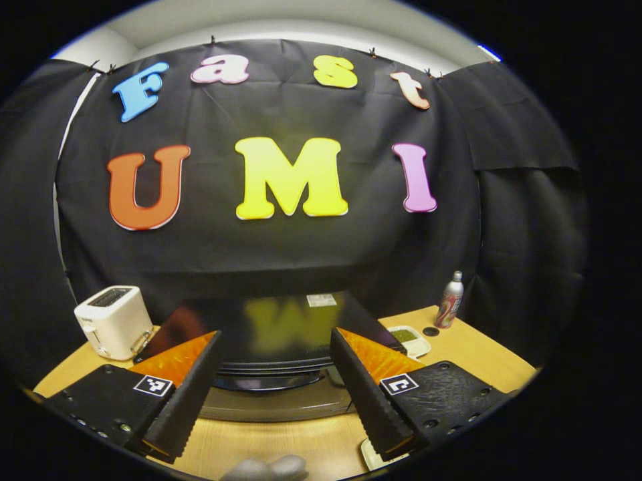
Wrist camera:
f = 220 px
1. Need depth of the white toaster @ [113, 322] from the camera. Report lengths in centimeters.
23.6 cm
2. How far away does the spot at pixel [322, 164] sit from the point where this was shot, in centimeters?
60.4 cm
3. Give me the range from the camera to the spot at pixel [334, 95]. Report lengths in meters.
0.604 m
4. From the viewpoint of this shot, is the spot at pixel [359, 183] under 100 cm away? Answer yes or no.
yes
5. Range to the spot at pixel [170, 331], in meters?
0.211 m
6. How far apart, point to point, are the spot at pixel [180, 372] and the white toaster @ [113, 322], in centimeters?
38.9 cm
